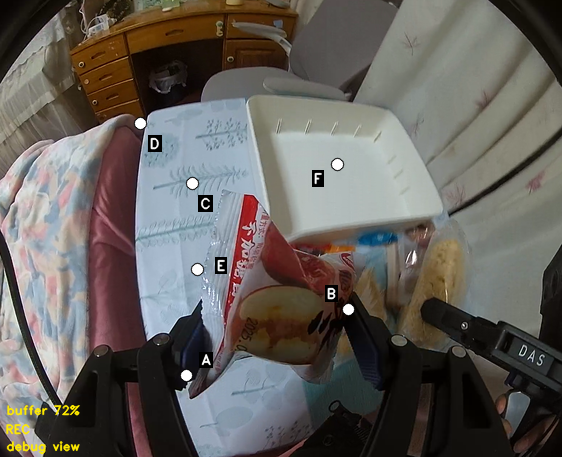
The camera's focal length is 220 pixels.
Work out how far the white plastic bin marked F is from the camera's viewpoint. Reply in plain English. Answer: 40.6 centimeters from the camera.
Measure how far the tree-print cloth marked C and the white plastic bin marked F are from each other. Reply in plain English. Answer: Roughly 26.4 centimeters in a straight line.
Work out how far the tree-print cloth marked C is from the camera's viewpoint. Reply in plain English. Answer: Maybe 33.7 centimeters.
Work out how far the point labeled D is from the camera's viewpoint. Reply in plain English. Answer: It's roughly 58.8 centimeters from the lens.
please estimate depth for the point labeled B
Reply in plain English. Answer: I'd say 9.3 centimeters.
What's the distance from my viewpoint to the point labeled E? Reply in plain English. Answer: 29.1 centimeters from the camera.
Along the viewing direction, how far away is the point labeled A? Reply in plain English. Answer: The point labeled A sits about 6.3 centimeters away.
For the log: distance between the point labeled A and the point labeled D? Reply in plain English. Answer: I get 80.5 centimeters.
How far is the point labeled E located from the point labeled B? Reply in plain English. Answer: ~24.8 centimeters
